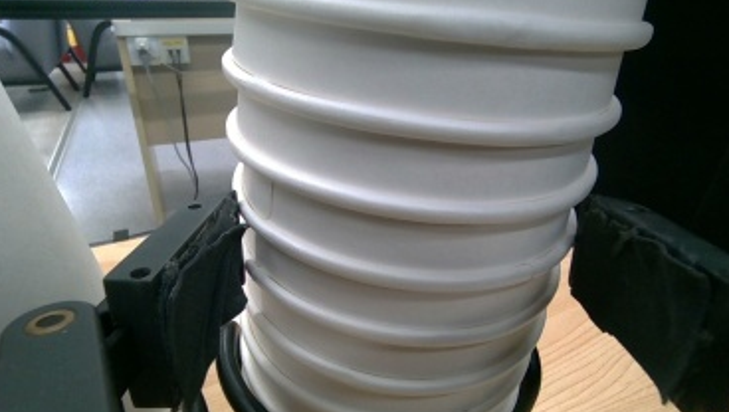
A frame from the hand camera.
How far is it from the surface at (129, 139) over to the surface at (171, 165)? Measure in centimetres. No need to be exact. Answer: It's about 92 cm.
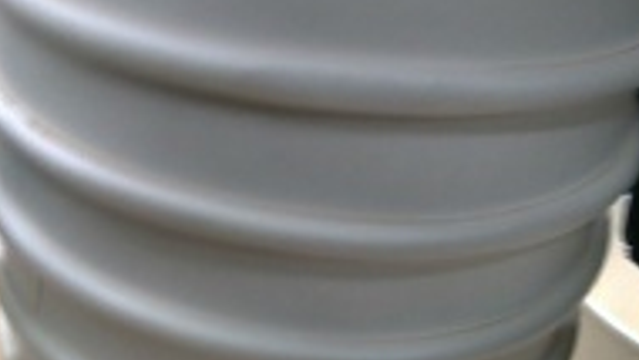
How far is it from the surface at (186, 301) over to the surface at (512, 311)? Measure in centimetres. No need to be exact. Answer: It's about 3 cm.
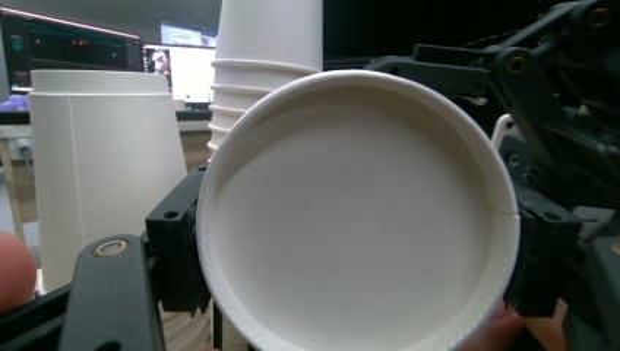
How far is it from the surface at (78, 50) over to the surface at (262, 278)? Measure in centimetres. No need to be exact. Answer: It's about 195 cm.
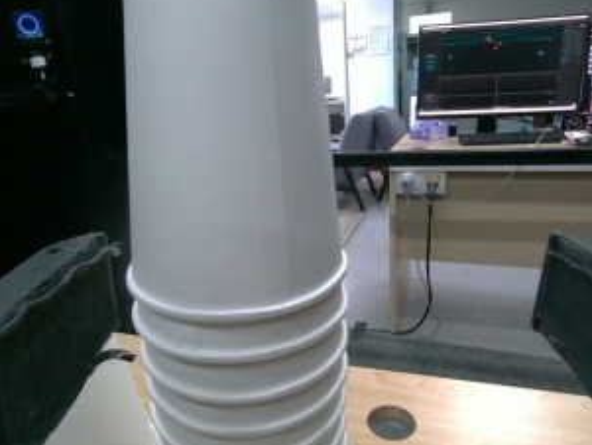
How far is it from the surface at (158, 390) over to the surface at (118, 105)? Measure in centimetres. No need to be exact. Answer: It's about 150 cm.
